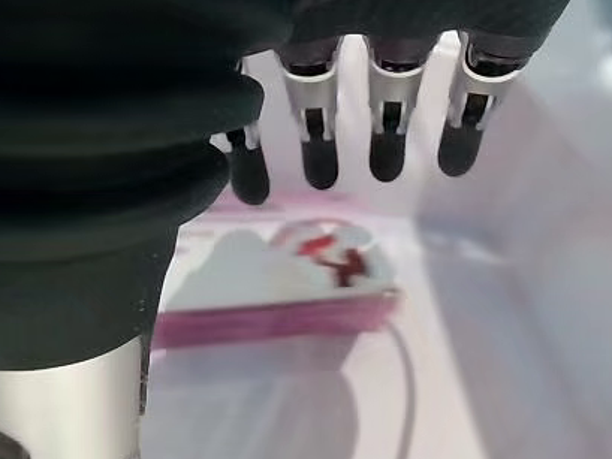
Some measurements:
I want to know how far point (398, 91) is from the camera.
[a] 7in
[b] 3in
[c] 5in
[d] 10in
c
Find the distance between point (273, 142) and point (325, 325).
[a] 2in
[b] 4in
b
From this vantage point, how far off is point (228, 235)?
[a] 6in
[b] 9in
b
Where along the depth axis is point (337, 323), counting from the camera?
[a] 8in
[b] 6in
a
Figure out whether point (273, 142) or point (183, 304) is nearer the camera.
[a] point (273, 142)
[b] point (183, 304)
b
